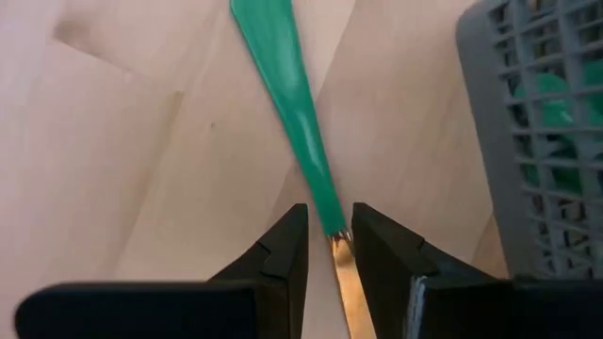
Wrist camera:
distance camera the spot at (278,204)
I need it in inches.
5 in from the camera.
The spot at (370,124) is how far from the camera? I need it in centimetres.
It's 13 cm away.
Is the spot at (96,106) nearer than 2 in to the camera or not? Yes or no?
no
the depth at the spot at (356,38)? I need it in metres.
About 0.12 m.
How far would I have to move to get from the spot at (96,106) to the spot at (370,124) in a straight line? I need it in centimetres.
It comes to 11 cm.
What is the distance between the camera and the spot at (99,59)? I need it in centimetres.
Approximately 11 cm.
